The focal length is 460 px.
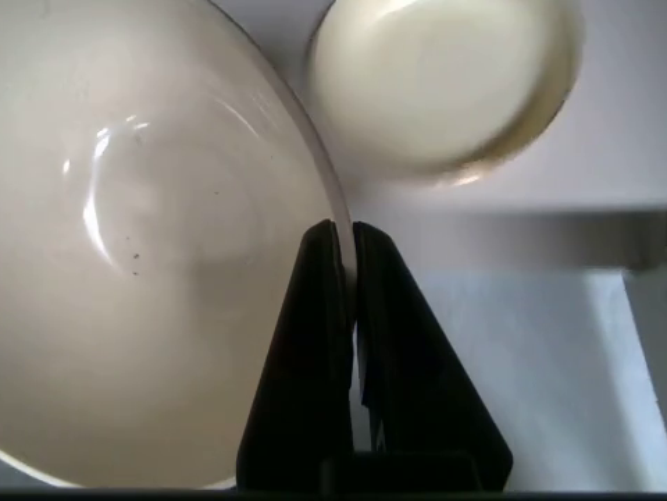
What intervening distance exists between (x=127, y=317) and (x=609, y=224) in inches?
20.05

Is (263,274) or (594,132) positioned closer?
(263,274)

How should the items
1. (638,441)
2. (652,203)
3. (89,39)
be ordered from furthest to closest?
(638,441), (652,203), (89,39)

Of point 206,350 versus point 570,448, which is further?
point 570,448

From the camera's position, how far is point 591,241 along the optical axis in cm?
51.5

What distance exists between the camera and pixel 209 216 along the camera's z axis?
0.575ft

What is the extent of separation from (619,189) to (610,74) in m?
0.071

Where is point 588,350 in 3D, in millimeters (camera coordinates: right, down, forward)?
(331, 129, 608)

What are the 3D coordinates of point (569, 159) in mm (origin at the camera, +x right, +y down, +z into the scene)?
(138, -54, 274)

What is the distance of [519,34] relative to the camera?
0.291 metres

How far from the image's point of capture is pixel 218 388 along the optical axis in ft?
0.544

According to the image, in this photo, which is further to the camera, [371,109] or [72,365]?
[371,109]

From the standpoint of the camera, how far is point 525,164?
28.1 cm

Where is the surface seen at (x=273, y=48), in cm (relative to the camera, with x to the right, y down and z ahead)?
(-4.4, -14.5, 32.5)

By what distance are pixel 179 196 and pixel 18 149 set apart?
6.1cm

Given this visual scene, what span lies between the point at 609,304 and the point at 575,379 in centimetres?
10.7

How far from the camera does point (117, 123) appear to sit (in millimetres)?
171

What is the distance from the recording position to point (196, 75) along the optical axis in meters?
0.152

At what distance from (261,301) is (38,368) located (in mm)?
87

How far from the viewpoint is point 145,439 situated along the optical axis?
0.158m

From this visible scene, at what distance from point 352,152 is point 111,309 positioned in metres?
0.188

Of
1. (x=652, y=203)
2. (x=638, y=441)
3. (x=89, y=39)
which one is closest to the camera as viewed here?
(x=89, y=39)

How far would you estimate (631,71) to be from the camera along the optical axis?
10.78 inches
